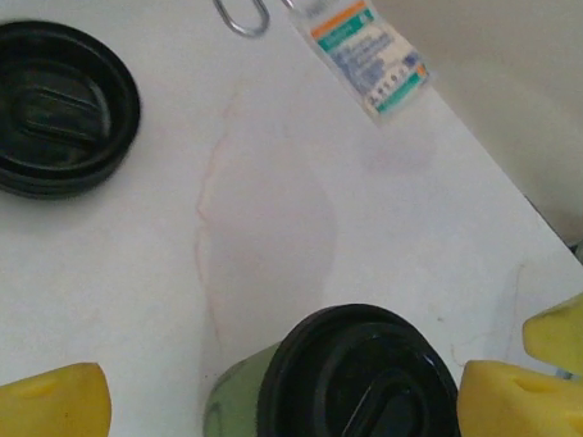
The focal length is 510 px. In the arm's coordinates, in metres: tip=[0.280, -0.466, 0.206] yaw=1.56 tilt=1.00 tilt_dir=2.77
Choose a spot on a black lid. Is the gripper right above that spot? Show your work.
Black lid: pixel (41, 99)
Spot straight below the gripper: (96, 426)
Error right in the image: about -0.057 m
Error up in the image: about 0.154 m
Image right, in the arm's axes = (cos(yaw), sin(yaw)) = (cos(1.56), sin(1.56)) = (0.011, 1.000)
Image up, in the arm's axes = (-sin(yaw), cos(yaw)) = (-1.000, 0.011)
Move = error right * image right + error up * image up = -0.057 * (0.011, 1.000) + 0.154 * (-1.000, 0.011) = (-0.155, -0.055) m
New position = tip + move = (0.280, -0.466) + (-0.155, -0.055) = (0.125, -0.521) m
Distance to move = sqrt((-0.155)^2 + (-0.055)^2) = 0.164 m
Lined up (within 0.02 m)? 0.164 >= 0.02, so no
